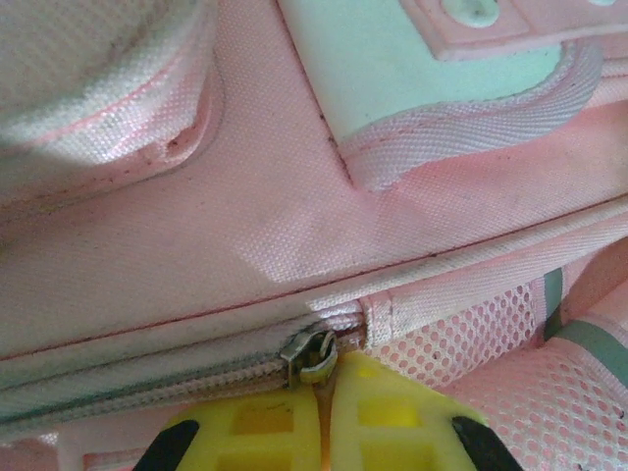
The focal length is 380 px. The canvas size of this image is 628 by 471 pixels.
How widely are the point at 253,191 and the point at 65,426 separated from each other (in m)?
0.06

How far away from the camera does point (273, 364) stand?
0.245 feet

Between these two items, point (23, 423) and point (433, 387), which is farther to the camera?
point (433, 387)

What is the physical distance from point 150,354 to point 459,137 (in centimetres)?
7.4

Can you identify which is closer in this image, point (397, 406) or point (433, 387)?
point (397, 406)

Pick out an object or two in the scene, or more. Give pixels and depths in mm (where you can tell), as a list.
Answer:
- metal zip slider [311,355]: 77 mm
- pink mesh pocket [451,334]
- grey zip track [147,388]: 69 mm

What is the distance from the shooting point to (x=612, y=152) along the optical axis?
0.351ft

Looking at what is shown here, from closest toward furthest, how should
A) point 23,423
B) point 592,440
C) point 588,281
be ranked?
point 23,423
point 592,440
point 588,281

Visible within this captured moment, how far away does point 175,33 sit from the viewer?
0.06 metres

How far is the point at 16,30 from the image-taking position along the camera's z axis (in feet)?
0.18

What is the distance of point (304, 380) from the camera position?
76mm

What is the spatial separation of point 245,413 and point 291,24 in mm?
77

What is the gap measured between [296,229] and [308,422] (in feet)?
0.12

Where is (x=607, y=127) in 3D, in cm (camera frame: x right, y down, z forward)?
(8.3, -3.1, 10.8)

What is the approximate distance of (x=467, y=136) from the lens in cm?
8.0

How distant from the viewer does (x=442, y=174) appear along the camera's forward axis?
3.57 inches

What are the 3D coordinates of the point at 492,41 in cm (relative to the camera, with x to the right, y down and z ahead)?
(3.8, -4.2, 8.1)

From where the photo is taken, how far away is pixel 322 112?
82 millimetres
